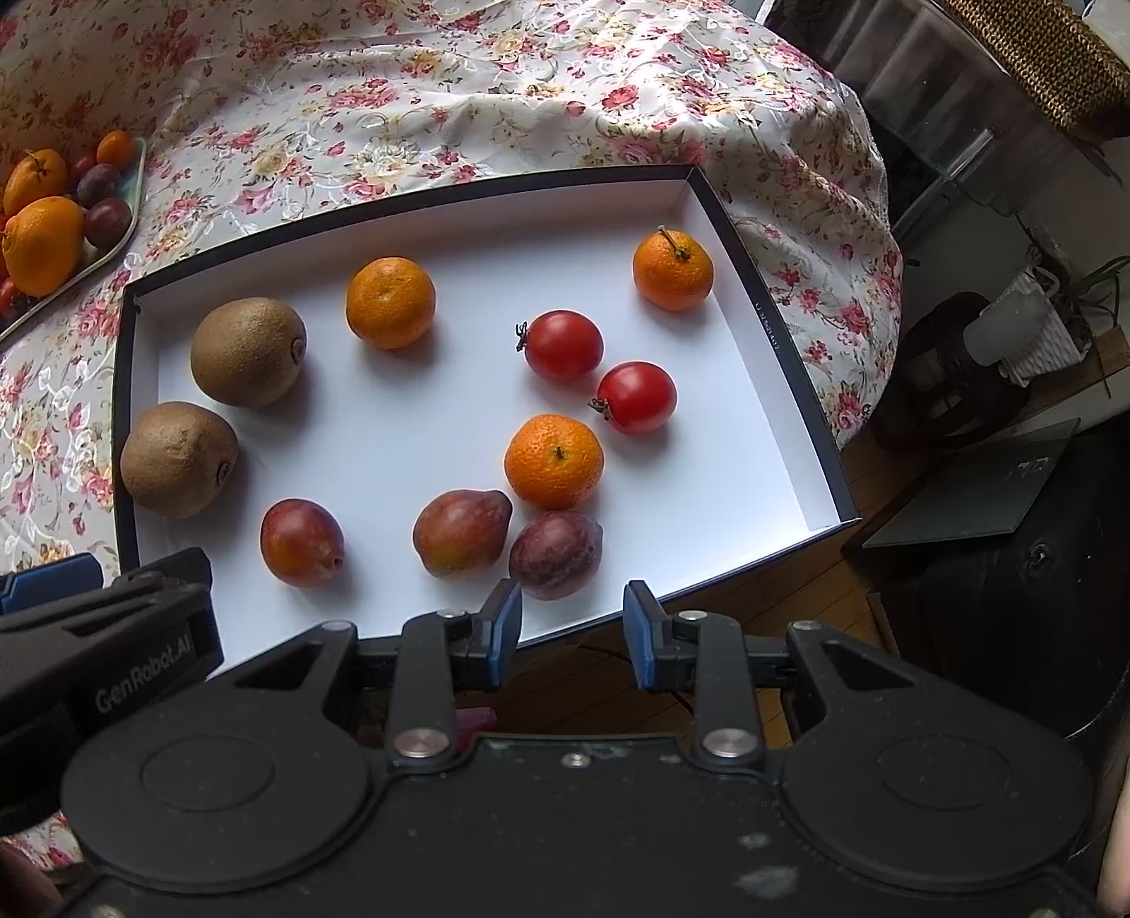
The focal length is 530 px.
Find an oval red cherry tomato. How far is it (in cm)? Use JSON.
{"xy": [637, 396], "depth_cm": 22.6}
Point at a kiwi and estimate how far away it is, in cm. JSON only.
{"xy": [248, 345], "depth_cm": 18.4}
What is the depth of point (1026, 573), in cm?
38.3
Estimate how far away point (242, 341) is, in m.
0.18
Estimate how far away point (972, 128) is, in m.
0.31
